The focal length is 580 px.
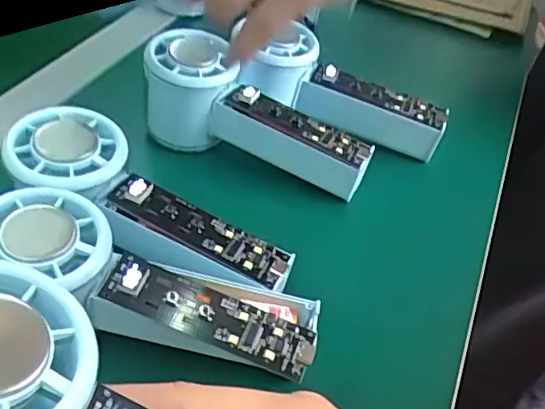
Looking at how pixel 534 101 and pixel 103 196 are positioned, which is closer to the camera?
pixel 103 196

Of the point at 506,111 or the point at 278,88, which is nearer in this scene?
the point at 278,88

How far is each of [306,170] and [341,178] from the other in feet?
0.075

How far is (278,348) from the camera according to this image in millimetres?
242

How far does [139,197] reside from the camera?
0.279m

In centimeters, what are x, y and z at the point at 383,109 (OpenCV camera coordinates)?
(7.2, -6.2, 37.5)

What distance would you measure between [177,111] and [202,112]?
0.053 feet

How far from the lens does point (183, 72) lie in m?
0.338

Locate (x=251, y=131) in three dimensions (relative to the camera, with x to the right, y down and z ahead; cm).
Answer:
(-1.3, -4.5, 35.4)

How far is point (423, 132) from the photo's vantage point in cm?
37.7

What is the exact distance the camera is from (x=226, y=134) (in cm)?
36.6

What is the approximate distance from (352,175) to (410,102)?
3.12 inches

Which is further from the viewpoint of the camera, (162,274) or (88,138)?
(88,138)

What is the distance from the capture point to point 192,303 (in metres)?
0.245

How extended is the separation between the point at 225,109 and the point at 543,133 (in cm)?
30.8

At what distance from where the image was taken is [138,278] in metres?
0.243

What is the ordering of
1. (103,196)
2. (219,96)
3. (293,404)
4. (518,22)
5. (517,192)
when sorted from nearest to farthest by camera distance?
1. (293,404)
2. (103,196)
3. (219,96)
4. (517,192)
5. (518,22)

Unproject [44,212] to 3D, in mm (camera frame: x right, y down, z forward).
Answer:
(-96, 3, 243)

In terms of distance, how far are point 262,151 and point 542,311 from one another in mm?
348

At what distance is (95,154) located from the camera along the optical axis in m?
0.281

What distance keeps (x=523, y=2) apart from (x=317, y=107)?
1.059ft

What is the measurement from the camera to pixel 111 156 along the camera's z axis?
29.0 cm

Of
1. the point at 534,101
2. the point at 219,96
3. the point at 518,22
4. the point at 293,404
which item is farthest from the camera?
the point at 518,22
